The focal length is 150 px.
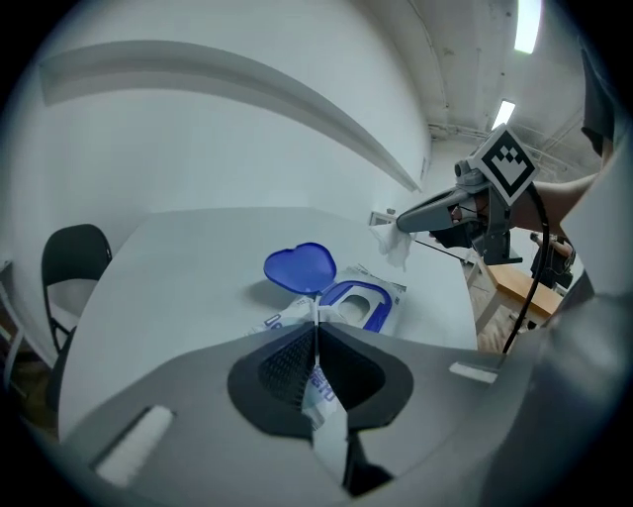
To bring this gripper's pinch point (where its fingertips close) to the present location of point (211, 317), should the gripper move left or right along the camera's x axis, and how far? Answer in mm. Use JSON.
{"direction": "left", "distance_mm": 128}

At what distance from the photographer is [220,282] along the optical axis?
195 millimetres

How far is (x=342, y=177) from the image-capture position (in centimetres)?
123.6

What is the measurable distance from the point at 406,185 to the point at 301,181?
254.2 cm

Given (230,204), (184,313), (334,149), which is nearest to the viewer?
(184,313)

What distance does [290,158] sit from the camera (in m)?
0.835

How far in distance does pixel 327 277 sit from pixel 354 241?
33.0cm

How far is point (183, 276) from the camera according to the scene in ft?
0.602

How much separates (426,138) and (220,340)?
428.6 cm

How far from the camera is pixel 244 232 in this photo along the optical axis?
0.403m

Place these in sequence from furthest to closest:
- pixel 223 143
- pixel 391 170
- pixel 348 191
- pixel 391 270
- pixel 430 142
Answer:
pixel 430 142 → pixel 391 170 → pixel 348 191 → pixel 223 143 → pixel 391 270

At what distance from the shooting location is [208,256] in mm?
249

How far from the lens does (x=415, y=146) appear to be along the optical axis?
6.445 feet

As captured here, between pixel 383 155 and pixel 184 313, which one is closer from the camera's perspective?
pixel 184 313

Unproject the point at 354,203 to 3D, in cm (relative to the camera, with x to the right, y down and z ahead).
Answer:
(39.9, -49.7, 151.6)

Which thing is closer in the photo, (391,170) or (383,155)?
(383,155)

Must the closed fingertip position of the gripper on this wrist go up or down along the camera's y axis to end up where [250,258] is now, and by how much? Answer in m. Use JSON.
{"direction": "up", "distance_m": 0.036}

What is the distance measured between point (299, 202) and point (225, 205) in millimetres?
500

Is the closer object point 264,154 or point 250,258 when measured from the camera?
point 250,258

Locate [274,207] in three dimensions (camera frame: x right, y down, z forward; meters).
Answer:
(-0.257, -0.259, 0.864)

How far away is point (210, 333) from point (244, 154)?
0.820 metres

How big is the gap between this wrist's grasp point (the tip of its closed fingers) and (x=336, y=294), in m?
0.072

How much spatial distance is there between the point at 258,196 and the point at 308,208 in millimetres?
347

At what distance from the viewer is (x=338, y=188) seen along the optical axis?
125.9cm

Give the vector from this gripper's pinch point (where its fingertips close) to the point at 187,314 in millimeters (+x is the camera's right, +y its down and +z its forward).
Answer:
(-157, 20, 21)

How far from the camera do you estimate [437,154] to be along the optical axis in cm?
292.3

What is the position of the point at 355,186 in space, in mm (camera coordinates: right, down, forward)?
(391, -646, 1419)
